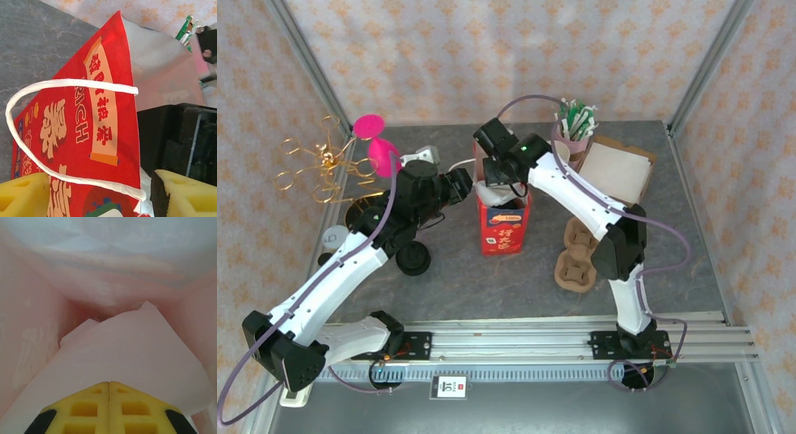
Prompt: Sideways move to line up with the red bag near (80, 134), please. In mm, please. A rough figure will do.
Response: 16mm left

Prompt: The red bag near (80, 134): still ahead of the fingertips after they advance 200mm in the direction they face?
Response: No

